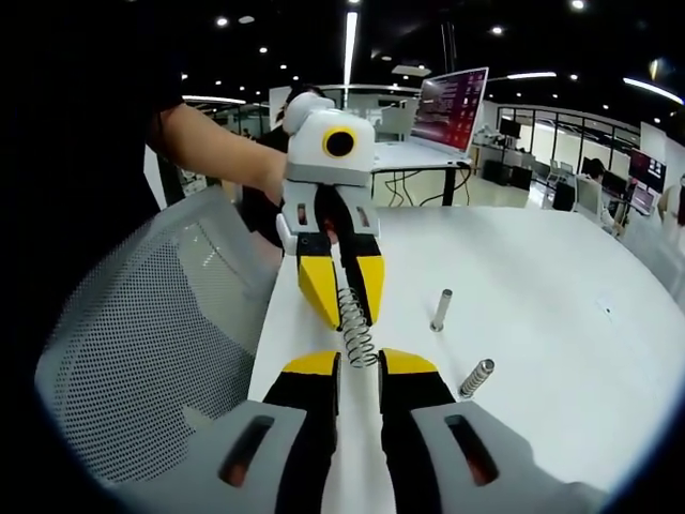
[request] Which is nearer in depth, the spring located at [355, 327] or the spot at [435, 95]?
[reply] The spring located at [355, 327]
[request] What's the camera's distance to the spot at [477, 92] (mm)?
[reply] About 353 mm
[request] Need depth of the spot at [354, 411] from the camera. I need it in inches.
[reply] About 6.7 in
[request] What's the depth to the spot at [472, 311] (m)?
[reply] About 0.269 m
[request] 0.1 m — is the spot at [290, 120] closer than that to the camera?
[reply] No
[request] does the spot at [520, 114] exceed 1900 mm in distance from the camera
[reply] Yes
